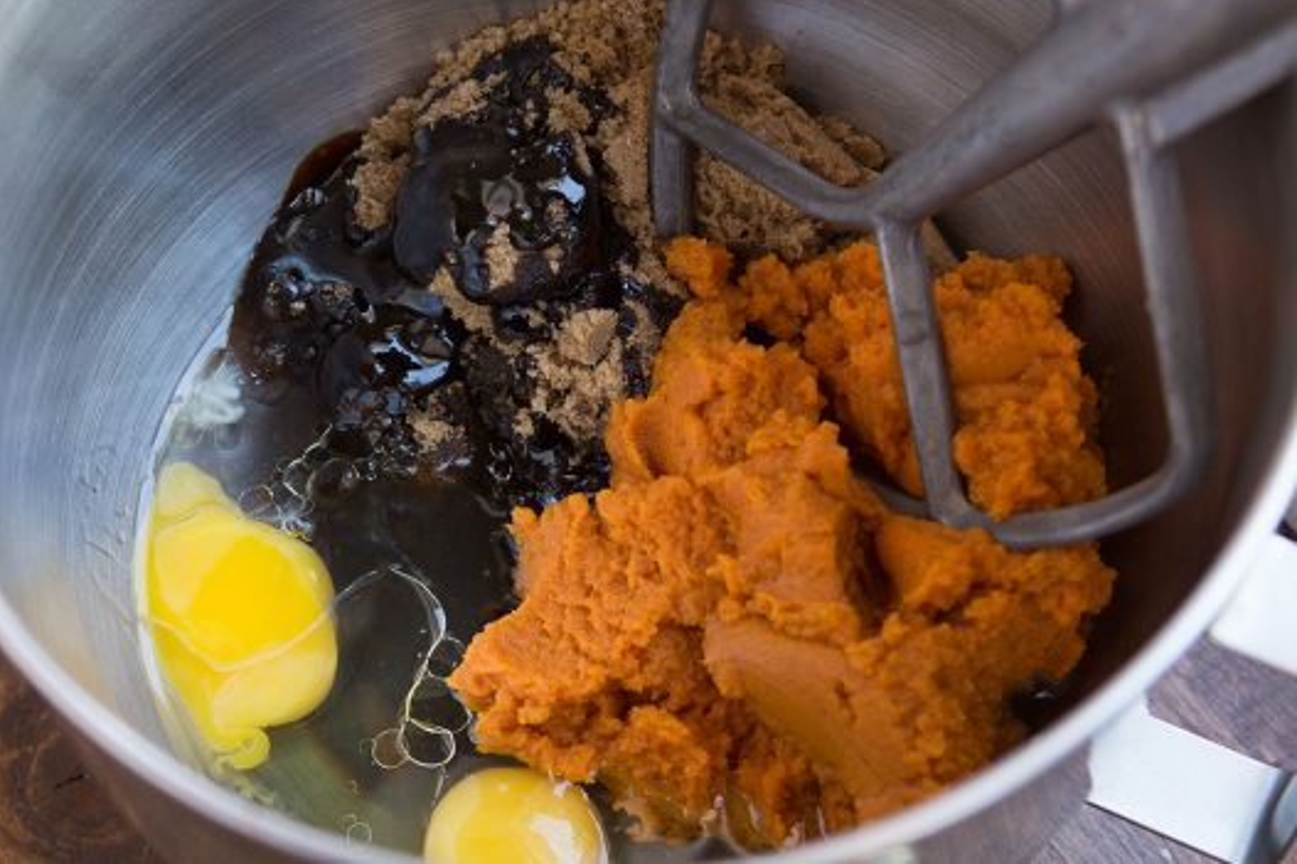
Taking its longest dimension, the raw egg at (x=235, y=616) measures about 58 mm.
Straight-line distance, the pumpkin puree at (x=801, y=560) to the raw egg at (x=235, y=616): 113 mm.
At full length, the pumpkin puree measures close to 123 mm.
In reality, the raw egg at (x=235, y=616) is 35 mm wide.
